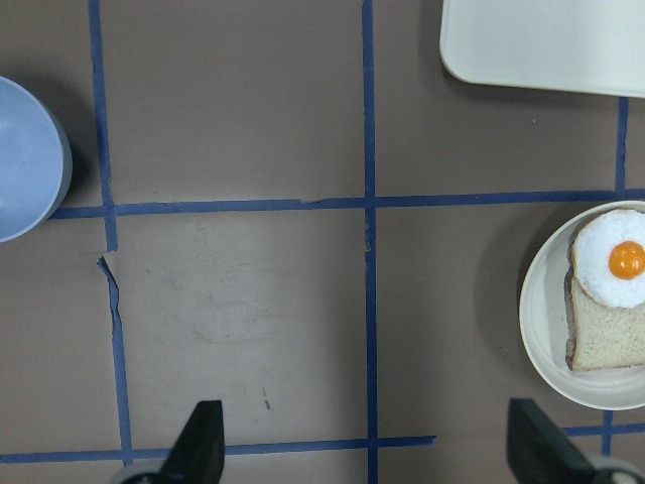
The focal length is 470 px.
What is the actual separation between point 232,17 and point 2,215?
10.51 inches

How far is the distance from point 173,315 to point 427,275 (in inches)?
9.62

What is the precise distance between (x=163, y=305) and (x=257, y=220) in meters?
0.119

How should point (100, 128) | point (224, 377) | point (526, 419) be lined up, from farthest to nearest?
1. point (224, 377)
2. point (100, 128)
3. point (526, 419)

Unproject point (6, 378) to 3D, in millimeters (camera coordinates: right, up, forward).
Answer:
(-302, -128, 441)

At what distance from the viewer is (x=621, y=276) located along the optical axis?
0.424 m

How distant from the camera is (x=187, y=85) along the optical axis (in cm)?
41.8

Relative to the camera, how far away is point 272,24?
1.363 feet

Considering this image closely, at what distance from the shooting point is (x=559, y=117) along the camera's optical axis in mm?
436

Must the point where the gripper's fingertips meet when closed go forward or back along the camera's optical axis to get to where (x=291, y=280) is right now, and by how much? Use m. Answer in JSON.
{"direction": "forward", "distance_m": 0.283}

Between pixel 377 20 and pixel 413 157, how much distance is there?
126 millimetres

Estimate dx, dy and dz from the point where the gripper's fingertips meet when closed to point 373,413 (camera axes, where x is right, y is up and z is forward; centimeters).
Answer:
(3.5, -11.1, 30.2)

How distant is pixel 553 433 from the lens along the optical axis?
0.401ft

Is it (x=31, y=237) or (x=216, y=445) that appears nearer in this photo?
(x=216, y=445)

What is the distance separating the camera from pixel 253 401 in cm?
45.5

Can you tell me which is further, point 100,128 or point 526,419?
point 100,128

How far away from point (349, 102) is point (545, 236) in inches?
8.94

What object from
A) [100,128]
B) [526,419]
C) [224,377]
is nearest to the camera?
[526,419]

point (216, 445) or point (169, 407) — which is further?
point (169, 407)

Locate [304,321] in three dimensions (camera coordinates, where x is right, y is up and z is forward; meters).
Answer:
(-0.019, -0.074, 0.448)

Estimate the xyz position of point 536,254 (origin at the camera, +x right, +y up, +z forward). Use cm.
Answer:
(18.9, -1.0, 41.9)

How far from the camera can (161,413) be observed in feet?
1.485

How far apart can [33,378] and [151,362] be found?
0.369 feet

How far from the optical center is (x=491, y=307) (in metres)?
0.455

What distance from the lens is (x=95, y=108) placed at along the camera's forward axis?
0.417 m

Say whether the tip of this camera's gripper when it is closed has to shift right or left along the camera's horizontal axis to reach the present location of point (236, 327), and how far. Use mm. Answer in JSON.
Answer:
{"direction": "left", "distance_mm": 97}

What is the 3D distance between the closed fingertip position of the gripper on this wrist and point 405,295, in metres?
0.297
